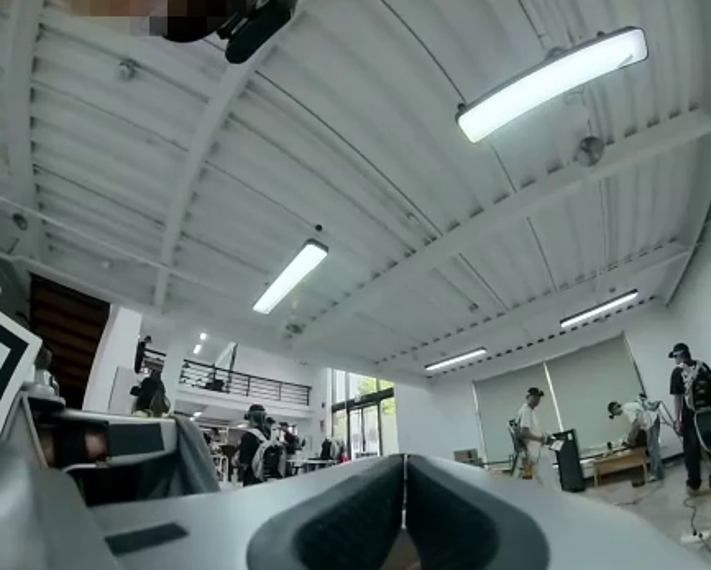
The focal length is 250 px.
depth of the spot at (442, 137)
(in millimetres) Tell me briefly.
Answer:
Relative to the camera, the spot at (442, 137) sits at a depth of 1514 mm.
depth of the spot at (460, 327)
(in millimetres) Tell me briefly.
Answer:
Relative to the camera, the spot at (460, 327) sits at a depth of 3653 mm.
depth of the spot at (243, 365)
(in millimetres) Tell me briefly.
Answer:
Relative to the camera, the spot at (243, 365) sits at a depth of 5637 mm.
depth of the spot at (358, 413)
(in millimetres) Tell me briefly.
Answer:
Relative to the camera, the spot at (358, 413) sits at a depth of 5610 mm.
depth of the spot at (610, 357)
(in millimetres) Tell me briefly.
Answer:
Relative to the camera, the spot at (610, 357) sits at a depth of 3018 mm.
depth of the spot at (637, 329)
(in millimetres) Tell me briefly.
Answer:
Relative to the camera, the spot at (637, 329) sits at a depth of 2681 mm.
